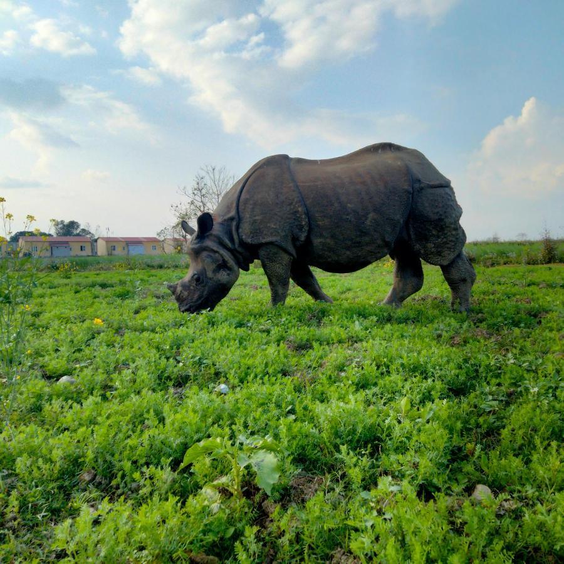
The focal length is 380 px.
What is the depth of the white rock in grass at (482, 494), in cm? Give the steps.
Opposite edges: (471, 494), (492, 494)
Actual size: about 10.3 cm
Size in pixels = 492 - 471 = 21 px
Depth = focal length * actual size / size in pixels = 380 * 10.3 / 21 = 186.4 cm
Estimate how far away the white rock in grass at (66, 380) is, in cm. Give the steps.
Opposite edges: (58, 379), (75, 380)
Actual size: about 14.4 cm
Size in pixels = sqrt((75 - 58)^2 + (380 - 379)^2) = 17 px
Depth = focal length * actual size / size in pixels = 380 * 14.4 / 17 = 321.9 cm
